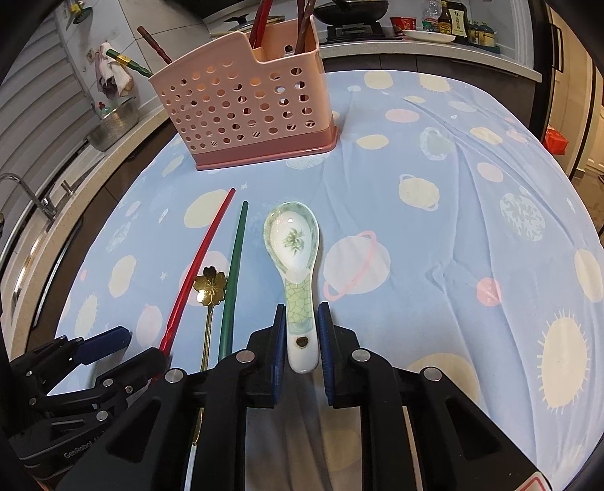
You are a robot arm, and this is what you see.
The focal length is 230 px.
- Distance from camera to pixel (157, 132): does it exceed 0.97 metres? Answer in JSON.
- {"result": false}
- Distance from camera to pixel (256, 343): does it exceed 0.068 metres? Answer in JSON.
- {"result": true}
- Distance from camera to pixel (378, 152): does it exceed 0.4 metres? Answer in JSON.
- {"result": false}
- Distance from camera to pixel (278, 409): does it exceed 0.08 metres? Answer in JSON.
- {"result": true}
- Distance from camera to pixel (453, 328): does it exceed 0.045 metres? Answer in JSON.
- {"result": true}
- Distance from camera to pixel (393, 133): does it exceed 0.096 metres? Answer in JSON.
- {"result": true}
